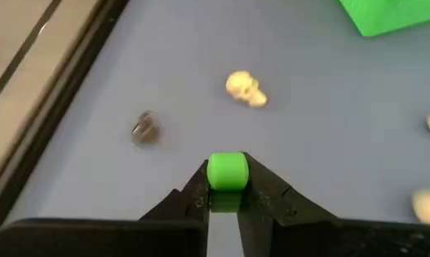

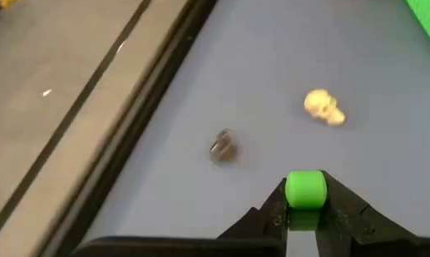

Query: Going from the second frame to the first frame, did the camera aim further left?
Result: No.
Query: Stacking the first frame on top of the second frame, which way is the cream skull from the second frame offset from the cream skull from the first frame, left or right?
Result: Right.
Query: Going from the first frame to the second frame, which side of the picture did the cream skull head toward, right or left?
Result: Right.
